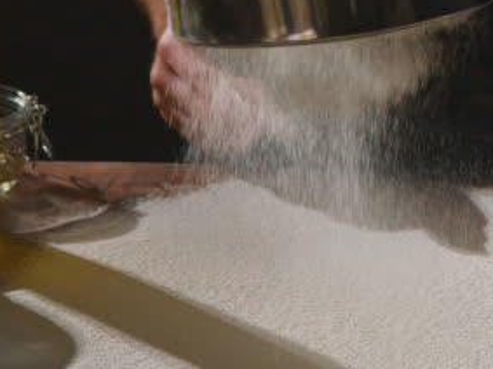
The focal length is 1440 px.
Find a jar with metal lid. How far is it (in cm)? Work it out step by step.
Location: (18, 136)
Opposite edges: (7, 192), (20, 91)
Span in pixels = √((20 − 7)² + (192 − 91)²) = 102 px
Physical span ≈ 9.0 cm
Depth = focal length × physical span / span in pixels = 1440 × 9.0 / 102 = 127.1 cm
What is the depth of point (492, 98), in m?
1.643
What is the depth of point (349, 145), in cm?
134.2
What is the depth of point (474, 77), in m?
1.635
